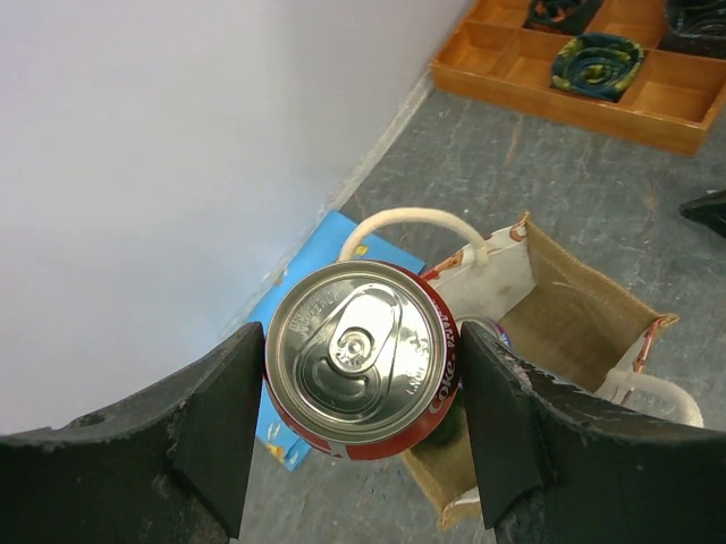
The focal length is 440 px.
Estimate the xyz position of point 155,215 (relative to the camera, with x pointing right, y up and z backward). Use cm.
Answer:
(-21.8, 5.6, -44.9)

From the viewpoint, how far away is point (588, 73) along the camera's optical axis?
0.527 meters

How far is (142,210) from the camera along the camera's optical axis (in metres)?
0.436

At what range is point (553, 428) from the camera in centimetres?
7.1

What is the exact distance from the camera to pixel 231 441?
104 millimetres

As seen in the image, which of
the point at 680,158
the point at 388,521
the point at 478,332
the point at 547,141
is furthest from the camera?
the point at 547,141

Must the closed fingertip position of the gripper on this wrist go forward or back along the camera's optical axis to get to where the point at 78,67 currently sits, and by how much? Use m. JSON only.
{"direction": "forward", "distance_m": 0.196}

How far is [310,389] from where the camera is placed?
128 mm

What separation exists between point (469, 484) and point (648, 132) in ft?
1.394

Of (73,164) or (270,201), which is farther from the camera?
(270,201)

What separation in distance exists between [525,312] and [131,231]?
0.416 m

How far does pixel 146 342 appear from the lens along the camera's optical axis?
515mm

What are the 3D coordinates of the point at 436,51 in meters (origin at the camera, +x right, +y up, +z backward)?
(0.097, 0.323, -0.647)

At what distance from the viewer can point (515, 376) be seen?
95 millimetres

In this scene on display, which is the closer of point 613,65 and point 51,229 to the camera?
point 51,229

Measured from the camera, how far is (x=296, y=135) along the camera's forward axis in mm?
529

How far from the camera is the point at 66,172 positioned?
1.226ft

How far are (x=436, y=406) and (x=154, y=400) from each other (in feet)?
0.247

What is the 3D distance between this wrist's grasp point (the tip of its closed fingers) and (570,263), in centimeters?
24.8

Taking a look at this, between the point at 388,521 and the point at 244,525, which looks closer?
the point at 388,521

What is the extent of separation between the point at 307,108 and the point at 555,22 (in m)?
0.327

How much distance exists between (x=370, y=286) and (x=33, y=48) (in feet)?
1.148

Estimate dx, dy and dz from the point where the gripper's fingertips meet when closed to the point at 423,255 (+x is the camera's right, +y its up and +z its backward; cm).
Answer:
(6.9, 3.9, -40.4)

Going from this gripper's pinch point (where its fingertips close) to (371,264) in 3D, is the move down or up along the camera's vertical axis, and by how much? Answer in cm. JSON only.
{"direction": "up", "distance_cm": 2.1}

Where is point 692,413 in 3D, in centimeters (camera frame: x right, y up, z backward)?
(17.1, -7.6, -23.3)

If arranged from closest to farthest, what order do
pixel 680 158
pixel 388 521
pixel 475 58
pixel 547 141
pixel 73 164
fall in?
pixel 73 164 < pixel 388 521 < pixel 680 158 < pixel 547 141 < pixel 475 58

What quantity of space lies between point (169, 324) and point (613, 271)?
1.647 feet
